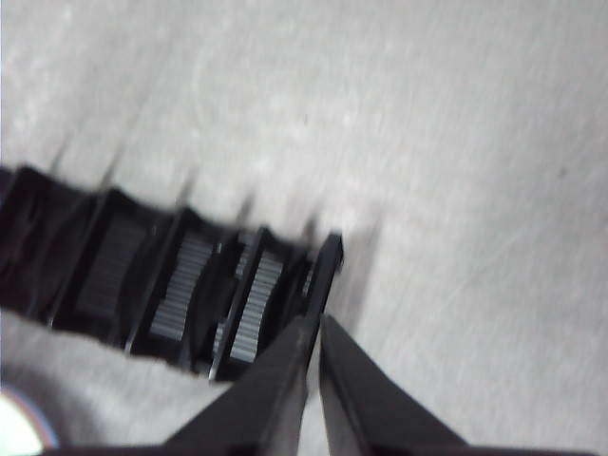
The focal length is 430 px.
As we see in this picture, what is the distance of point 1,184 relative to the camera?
324mm

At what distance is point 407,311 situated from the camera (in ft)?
1.109

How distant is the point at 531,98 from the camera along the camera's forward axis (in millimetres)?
385

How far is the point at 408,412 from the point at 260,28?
1.430 feet

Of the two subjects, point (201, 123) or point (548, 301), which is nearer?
point (548, 301)

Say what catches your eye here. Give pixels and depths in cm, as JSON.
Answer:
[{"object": "rack", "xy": [172, 286], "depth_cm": 33.8}]

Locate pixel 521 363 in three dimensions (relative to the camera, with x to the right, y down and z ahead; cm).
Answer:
(15.5, 10.1, 31.9)

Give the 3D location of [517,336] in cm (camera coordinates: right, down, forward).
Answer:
(15.5, 8.3, 32.5)

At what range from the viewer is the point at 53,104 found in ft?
1.406

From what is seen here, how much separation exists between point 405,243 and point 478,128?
12.5cm

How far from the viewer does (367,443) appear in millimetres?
66

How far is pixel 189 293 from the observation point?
33.3 centimetres

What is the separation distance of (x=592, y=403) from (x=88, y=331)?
1.205 ft

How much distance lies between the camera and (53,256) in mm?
337

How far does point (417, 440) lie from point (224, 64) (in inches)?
16.61

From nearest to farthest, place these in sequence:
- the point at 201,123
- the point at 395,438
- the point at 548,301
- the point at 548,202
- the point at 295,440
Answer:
the point at 395,438, the point at 295,440, the point at 548,301, the point at 548,202, the point at 201,123

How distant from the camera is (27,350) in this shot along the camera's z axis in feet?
1.160

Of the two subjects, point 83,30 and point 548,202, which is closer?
point 548,202
